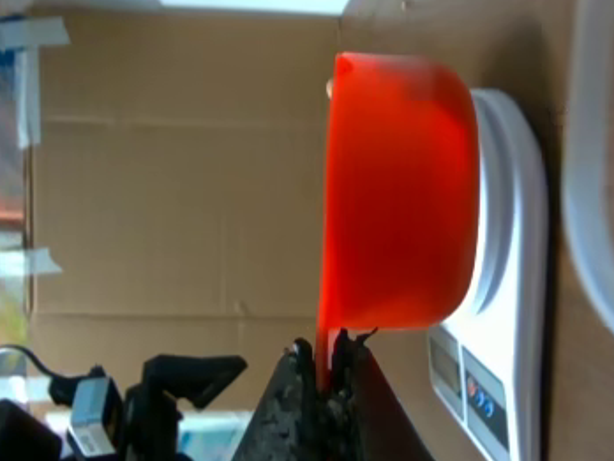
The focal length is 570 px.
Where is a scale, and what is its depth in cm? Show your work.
Pixel: (486, 343)
Edge pixels: (483, 453), (492, 91)
Size in pixels = √((492 − 483)² + (453 − 91)²) = 362 px
Physical size ≈ 21.6 cm
Distance = focal length × physical size ÷ size in pixels = 570 × 21.6 ÷ 362 = 34.0 cm
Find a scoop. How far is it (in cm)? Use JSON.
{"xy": [404, 156], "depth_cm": 9.7}
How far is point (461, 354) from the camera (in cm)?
37.2
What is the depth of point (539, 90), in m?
0.32
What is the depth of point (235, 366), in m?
0.49
